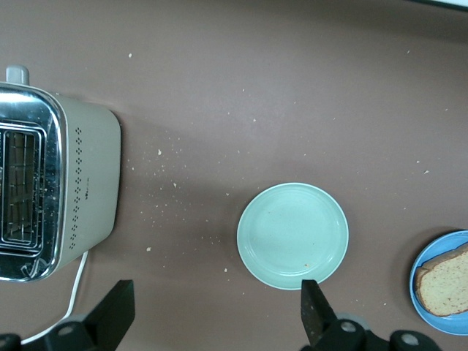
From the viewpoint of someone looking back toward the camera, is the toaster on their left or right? right
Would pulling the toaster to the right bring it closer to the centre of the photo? yes
